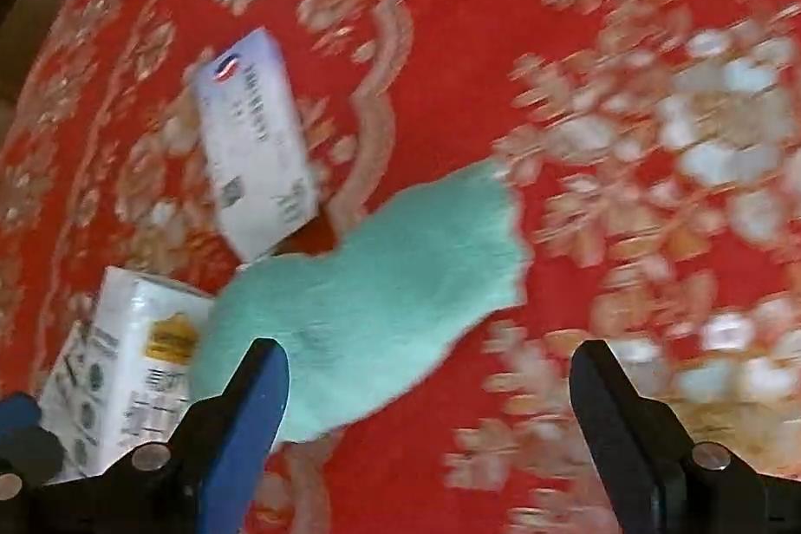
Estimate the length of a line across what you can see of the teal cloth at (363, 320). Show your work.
Actual size ≈ 4.6 cm
Opposite edges: (331, 253), (400, 395)
Size in pixels = sqrt((400 - 331)^2 + (395 - 253)^2) = 158 px
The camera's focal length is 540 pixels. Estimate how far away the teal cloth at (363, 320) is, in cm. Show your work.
Depth = focal length * actual size / size in pixels = 540 * 4.6 / 158 = 15.7 cm
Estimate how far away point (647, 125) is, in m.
0.17
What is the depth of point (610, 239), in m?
0.16
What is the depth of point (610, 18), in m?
0.19
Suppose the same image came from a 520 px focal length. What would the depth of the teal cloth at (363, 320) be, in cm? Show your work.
Depth = focal length * actual size / size in pixels = 520 * 4.6 / 158 = 15.1 cm
